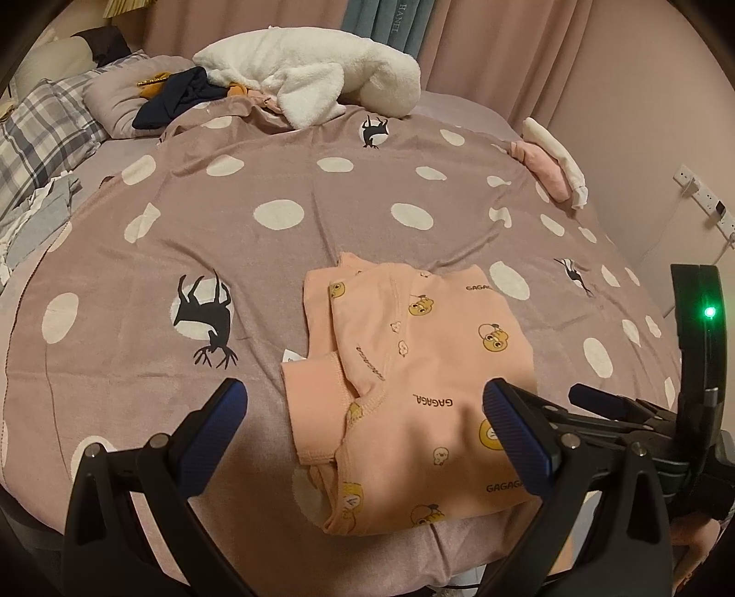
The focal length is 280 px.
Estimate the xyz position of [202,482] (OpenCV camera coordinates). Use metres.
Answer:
(-0.052, 0.057, 0.062)

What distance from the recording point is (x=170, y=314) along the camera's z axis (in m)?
0.199

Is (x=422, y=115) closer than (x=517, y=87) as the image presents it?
Yes

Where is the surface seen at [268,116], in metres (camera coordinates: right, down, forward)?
(-0.201, -0.371, 0.455)

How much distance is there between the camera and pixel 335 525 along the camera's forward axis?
0.362 ft

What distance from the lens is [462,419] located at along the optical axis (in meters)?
0.167

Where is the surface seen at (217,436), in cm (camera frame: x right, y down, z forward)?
(-5.2, 4.7, 7.8)

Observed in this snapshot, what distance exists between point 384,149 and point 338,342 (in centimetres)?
47.3

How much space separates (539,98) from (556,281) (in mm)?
1431

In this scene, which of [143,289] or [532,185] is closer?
[143,289]

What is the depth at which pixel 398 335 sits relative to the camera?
0.202 metres

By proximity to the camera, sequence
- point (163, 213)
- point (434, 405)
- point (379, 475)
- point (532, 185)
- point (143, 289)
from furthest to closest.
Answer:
point (532, 185) → point (163, 213) → point (143, 289) → point (434, 405) → point (379, 475)

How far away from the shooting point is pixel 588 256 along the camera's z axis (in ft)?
1.528

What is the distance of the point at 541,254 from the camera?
40.1cm

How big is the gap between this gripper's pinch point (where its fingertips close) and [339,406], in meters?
0.055

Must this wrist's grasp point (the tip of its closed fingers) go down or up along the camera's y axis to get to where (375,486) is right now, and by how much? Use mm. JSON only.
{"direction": "down", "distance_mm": 67}

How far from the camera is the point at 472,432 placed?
16.1 centimetres

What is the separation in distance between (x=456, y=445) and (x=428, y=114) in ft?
2.715

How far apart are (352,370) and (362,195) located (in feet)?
0.938

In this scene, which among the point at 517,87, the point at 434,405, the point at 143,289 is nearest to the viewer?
the point at 434,405

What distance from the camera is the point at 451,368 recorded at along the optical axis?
192mm

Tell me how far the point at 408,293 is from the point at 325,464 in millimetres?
151

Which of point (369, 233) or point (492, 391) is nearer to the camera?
point (492, 391)

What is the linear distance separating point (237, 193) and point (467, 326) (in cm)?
32.4

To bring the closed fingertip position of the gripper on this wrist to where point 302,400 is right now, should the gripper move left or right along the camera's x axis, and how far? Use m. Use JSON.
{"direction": "left", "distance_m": 0.041}

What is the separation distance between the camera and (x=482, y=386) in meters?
0.180

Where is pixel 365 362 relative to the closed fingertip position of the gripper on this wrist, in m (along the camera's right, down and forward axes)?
(-0.001, 0.005, 0.047)
